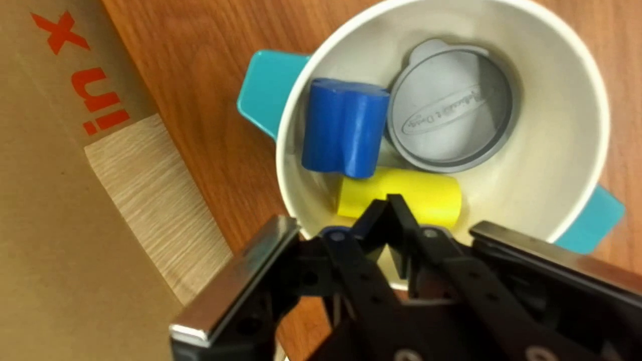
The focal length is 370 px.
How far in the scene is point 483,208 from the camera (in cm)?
19.7

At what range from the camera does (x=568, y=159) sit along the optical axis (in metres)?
0.153

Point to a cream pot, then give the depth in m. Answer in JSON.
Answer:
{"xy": [596, 115], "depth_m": 0.136}

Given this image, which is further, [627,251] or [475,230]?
[627,251]

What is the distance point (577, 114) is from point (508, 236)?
0.212ft

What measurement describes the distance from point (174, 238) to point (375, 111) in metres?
0.152

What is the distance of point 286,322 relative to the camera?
100mm

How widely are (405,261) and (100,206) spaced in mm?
164

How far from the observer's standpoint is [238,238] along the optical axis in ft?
0.782

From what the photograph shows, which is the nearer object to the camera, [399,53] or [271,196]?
[399,53]

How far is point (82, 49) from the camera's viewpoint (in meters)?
0.205

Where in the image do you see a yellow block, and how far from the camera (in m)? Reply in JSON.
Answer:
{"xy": [429, 196], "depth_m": 0.188}

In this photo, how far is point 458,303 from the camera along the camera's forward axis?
9.3cm

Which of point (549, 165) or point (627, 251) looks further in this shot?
point (627, 251)

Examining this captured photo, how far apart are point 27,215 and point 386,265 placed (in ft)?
0.512

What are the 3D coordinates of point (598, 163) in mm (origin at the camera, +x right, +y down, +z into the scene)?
(105, -6, 139)

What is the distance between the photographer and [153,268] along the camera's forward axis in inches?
8.36

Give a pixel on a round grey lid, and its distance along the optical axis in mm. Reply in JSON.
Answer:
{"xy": [451, 110], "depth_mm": 194}

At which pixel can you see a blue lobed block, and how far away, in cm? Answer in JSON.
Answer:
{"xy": [345, 128], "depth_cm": 16.0}

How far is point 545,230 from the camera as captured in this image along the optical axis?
0.509 ft

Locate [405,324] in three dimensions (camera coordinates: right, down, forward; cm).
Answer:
(1.8, 3.0, 7.7)
